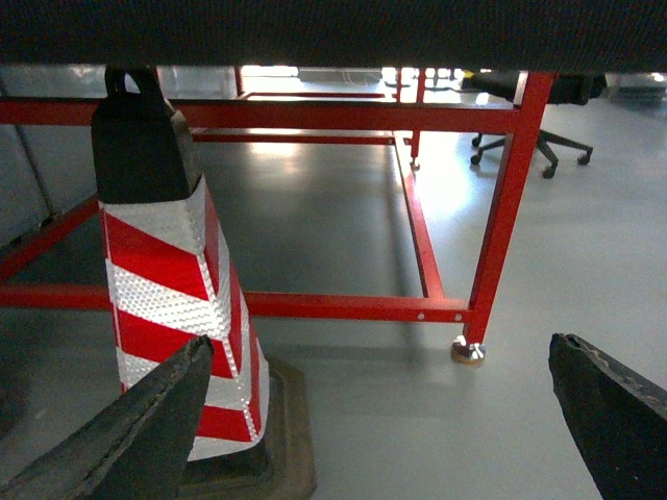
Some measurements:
> What depth would a depth sensor at the camera report for point (40, 471), in mm?
60 mm
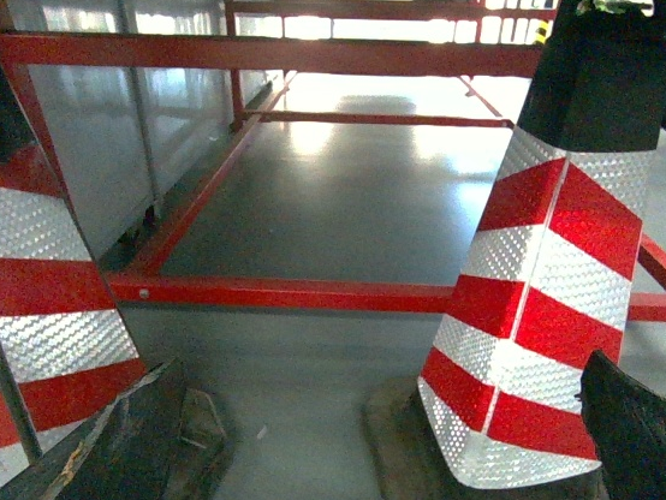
> What depth would a depth sensor at the camera report for point (451, 320), in mm?
635 mm
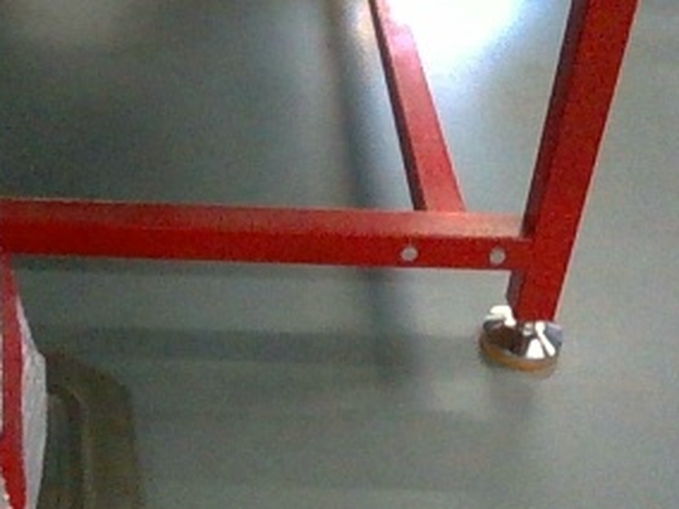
> What depth would a depth sensor at the camera report for point (398, 479), in mm?
842 mm
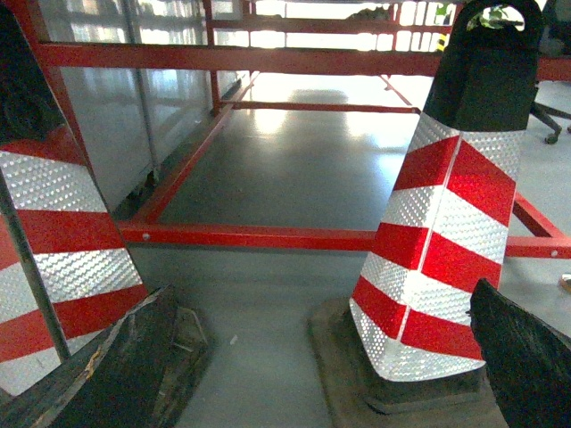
> What depth would a depth sensor at the camera report for point (463, 69), in mm?
429 mm
